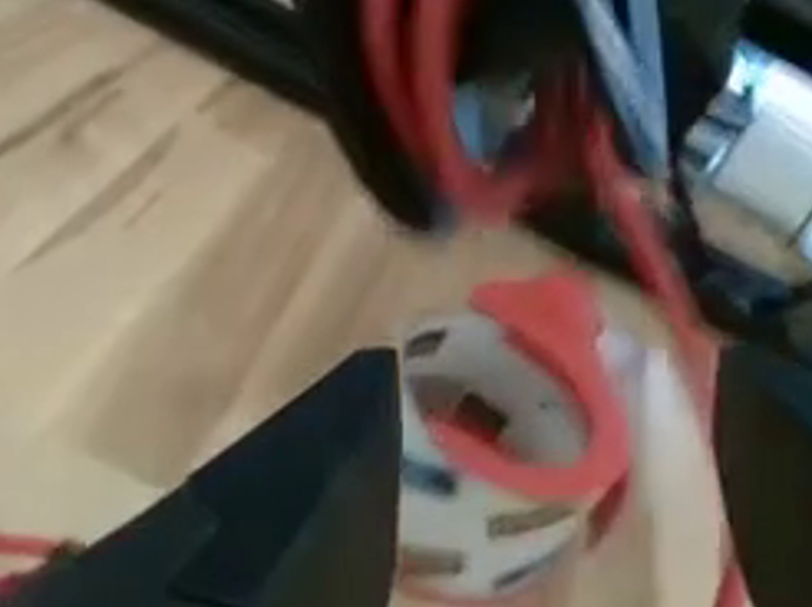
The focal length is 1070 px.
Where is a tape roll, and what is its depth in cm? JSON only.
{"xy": [519, 374], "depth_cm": 38.1}
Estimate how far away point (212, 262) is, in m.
0.423
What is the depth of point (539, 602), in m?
0.355
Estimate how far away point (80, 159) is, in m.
0.435
